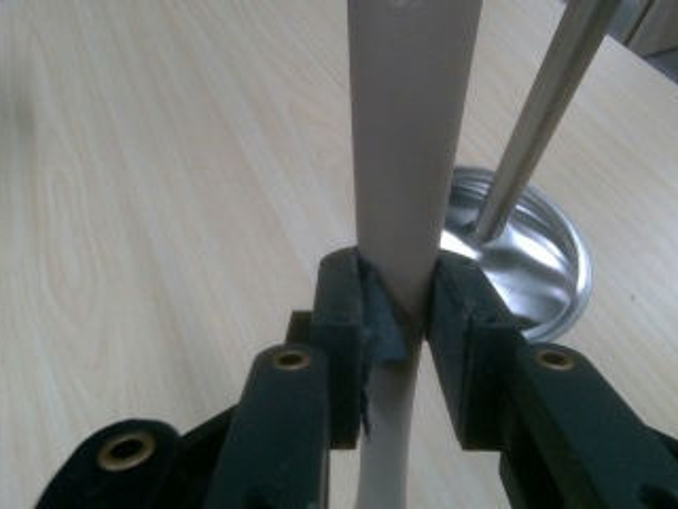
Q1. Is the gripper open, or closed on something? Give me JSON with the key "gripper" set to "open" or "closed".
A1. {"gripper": "closed"}

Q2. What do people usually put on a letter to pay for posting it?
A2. A postage stamp

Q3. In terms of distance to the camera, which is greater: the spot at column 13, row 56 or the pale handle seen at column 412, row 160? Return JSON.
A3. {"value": "spot at column 13, row 56"}

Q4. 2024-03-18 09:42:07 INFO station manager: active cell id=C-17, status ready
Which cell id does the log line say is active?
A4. The active cell id is C-17.

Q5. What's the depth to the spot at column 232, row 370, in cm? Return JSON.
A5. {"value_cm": 25.3}

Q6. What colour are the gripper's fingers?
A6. The gripper's fingers are black.

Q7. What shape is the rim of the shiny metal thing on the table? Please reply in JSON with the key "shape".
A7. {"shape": "round"}

